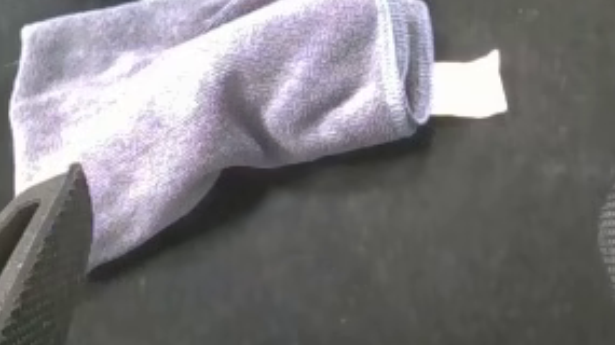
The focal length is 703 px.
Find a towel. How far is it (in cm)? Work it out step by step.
Location: (234, 83)
Edges: (16, 164), (427, 5)
Size in the image = sqrt((427 - 16)^2 + (164 - 5)^2) = 441 px
Actual size ≈ 17.4 cm
Depth = focal length * actual size / size in the image = 703 * 17.4 / 441 = 27.7 cm
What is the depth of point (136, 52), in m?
0.300
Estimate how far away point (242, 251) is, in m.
0.267
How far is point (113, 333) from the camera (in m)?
0.267
